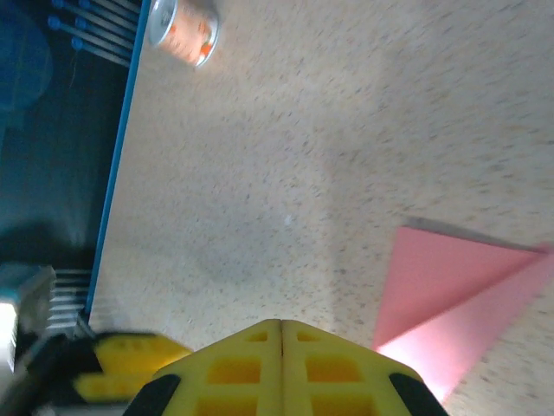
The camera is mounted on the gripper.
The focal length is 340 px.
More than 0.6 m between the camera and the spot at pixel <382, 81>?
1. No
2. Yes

1

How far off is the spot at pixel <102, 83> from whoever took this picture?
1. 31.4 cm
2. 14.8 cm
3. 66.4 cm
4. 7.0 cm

3

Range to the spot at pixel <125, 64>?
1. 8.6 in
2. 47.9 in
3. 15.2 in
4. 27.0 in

4

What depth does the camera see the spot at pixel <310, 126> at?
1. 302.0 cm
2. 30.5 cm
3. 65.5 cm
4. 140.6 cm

2

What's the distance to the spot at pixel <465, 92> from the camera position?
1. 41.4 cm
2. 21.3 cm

2

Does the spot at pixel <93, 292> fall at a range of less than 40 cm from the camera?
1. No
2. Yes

1

